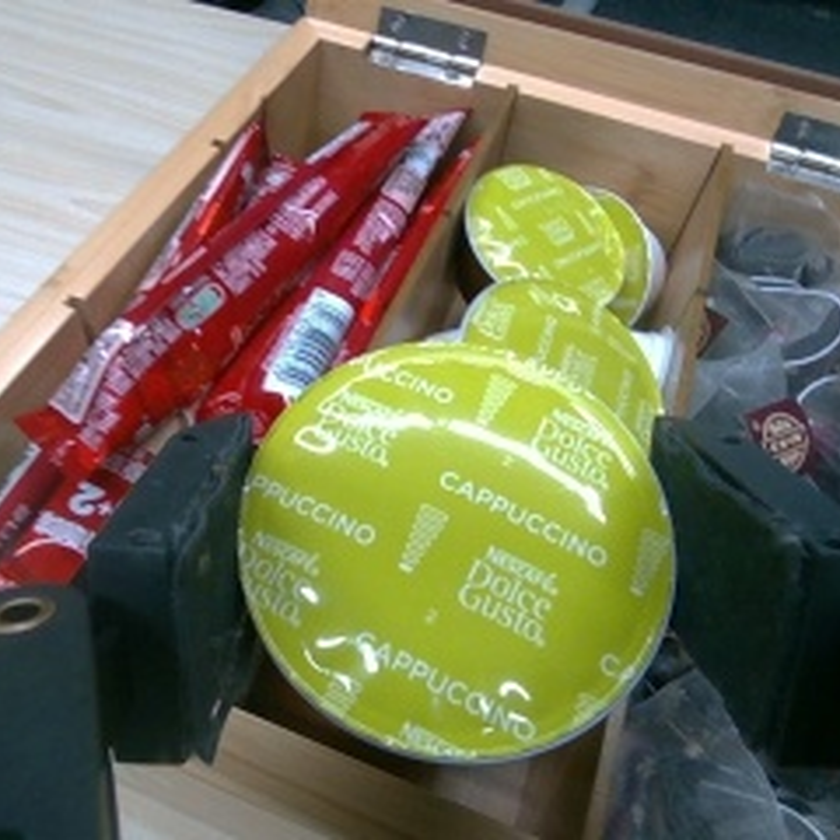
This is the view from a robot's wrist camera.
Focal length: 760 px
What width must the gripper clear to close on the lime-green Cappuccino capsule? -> 4.5cm.
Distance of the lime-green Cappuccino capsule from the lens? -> 7.7cm.
